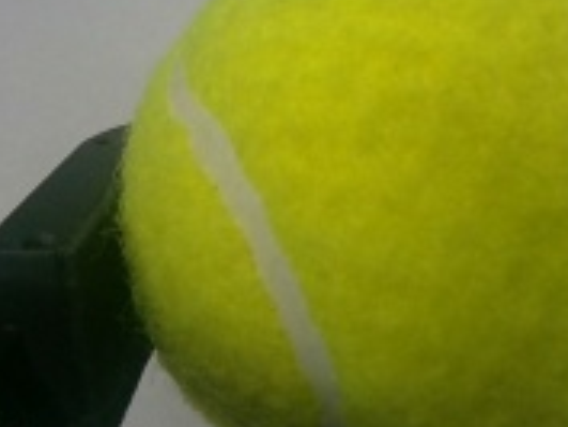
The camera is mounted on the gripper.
Question: What is the direct line distance between pixel <174, 399> and the yellow tennis ball at <425, 216>?
Answer: 12.4 cm.

Question: Which would the camera see as farther away: pixel <113, 104> or the yellow tennis ball at <425, 216>?
Answer: Pixel <113, 104>.

Question: camera-to-pixel <152, 56> minus camera-to-pixel <36, 210>?
Answer: 12.8 cm.

Question: What is the true 3D distance from pixel <36, 107> to pixel <56, 271>?
Answer: 15.8 cm.

Question: how far behind pixel <56, 271>, depth-wise, is pixel <36, 107>?
Answer: 14.4 cm.

Question: Is pixel <174, 399> nearer than 40 cm to the camera or not? Reply YES or NO.
Answer: YES.

